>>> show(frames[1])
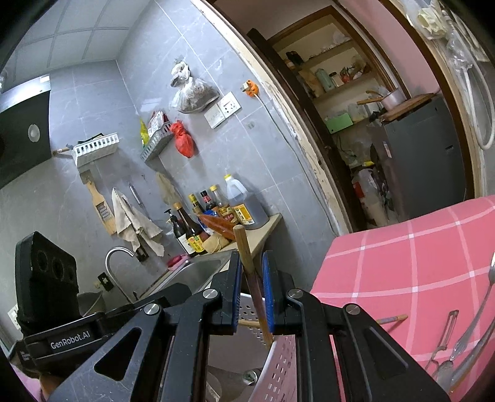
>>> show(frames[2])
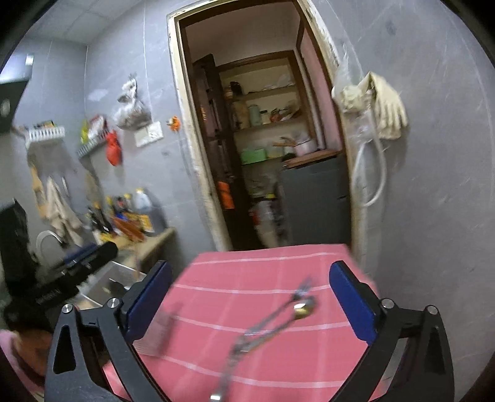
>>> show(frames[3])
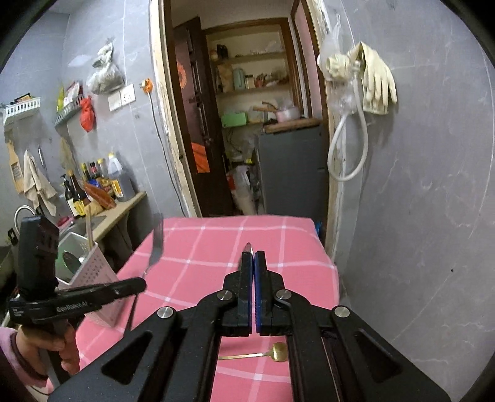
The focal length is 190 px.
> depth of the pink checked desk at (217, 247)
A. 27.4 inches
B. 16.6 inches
B.
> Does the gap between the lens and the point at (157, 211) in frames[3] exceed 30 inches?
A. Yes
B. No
A.
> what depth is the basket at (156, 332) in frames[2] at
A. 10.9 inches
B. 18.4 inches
A.
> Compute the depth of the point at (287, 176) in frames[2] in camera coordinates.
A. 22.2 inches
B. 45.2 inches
B.
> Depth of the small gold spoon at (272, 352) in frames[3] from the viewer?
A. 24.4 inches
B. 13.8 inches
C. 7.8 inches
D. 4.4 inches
C.
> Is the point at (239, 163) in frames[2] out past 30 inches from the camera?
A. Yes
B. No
A.
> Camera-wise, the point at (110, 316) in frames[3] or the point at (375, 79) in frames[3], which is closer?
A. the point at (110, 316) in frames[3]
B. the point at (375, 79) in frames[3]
A.
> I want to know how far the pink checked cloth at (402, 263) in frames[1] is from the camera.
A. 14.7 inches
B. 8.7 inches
B.
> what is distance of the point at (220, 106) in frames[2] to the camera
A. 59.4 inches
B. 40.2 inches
A.
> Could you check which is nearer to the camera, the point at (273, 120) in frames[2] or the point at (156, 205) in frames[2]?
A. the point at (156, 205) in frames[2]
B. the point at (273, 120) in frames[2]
A.
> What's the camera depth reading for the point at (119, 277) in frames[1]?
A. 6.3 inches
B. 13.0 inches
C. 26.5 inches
C.
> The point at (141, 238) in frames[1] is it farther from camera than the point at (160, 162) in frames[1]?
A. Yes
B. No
B.
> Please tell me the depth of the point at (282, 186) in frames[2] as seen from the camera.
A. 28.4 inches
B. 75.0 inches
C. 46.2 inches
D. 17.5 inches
C.
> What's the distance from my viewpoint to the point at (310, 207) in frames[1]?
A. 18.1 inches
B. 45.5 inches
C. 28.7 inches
C.
